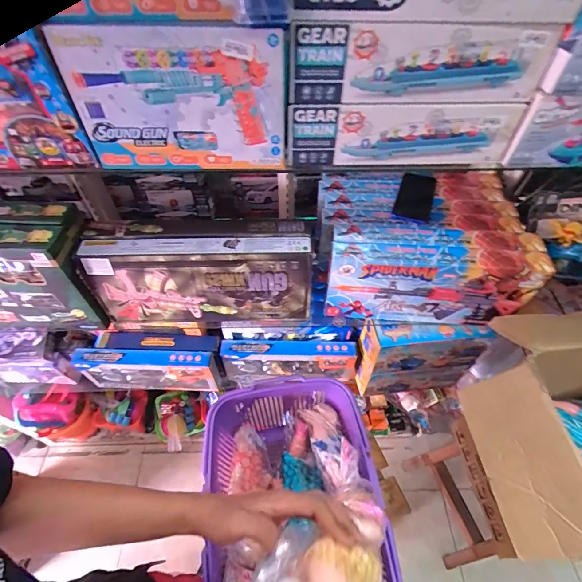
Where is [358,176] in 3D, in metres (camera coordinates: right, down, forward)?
(0.153, -0.259, 0.794)

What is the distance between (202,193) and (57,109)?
514 millimetres

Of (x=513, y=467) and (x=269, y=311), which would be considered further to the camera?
(x=269, y=311)

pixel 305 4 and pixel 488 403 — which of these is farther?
pixel 488 403

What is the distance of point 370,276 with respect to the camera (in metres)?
0.689

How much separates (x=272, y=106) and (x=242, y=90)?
0.038 m

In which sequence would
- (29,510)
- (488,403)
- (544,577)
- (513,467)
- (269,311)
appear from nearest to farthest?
(29,510), (513,467), (488,403), (269,311), (544,577)

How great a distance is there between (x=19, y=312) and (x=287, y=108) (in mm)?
696

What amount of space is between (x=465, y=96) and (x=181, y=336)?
0.800m

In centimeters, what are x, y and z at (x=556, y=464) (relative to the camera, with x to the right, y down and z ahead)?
(38.5, 25.2, 50.8)

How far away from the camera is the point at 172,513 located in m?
0.397

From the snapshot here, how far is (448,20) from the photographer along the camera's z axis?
1.179 feet

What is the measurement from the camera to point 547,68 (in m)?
0.397

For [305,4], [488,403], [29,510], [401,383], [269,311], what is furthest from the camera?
[401,383]

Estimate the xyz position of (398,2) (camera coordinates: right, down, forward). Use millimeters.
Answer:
(106, -287, 348)

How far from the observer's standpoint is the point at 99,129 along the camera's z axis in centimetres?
43.0

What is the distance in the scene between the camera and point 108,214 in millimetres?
972

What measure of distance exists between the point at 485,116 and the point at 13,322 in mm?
949

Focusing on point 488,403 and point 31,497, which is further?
point 488,403

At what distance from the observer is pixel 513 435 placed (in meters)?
0.569

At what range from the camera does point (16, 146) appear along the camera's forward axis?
1.468ft

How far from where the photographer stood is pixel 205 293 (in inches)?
28.14

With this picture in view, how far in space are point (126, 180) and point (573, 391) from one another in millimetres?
1144
